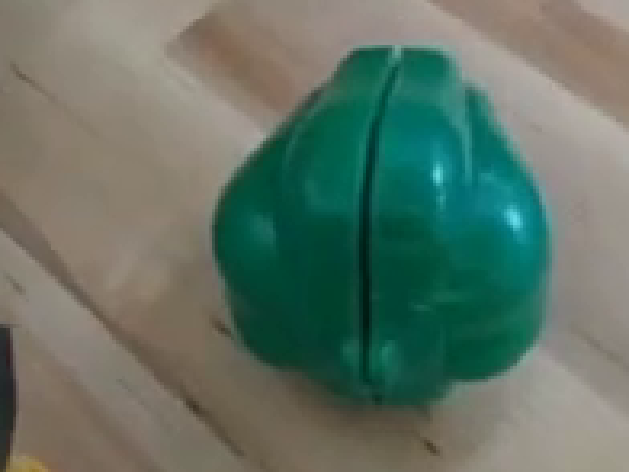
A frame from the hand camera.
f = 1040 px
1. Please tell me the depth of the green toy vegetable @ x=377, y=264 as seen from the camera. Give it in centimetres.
13.7 cm
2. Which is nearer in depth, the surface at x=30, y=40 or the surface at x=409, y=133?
The surface at x=409, y=133
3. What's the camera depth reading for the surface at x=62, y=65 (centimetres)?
20.6 cm
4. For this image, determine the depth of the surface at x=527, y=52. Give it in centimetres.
20.1 cm
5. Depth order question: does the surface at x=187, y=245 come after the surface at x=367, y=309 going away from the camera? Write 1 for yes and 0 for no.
1
